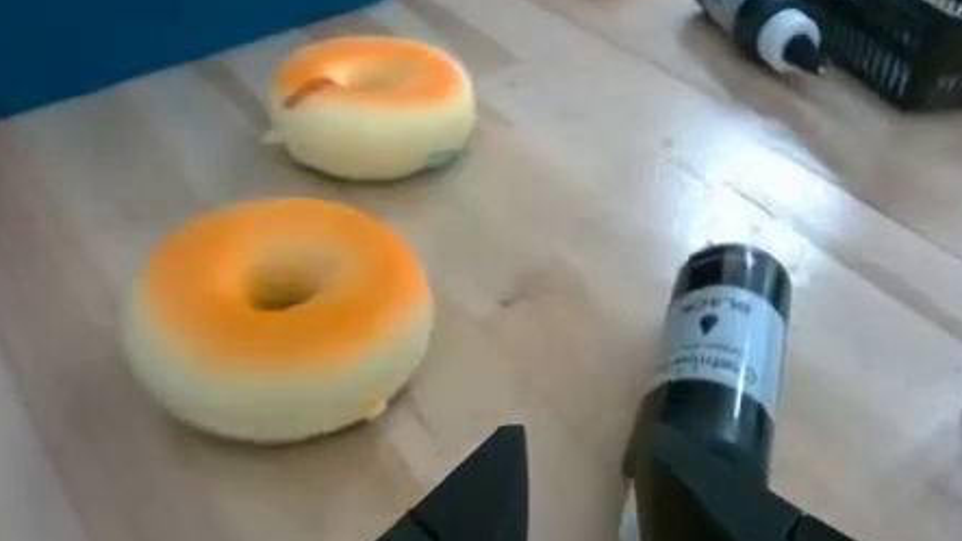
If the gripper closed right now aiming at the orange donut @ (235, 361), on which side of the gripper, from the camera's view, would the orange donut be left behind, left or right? left
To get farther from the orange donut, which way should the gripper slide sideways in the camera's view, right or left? right
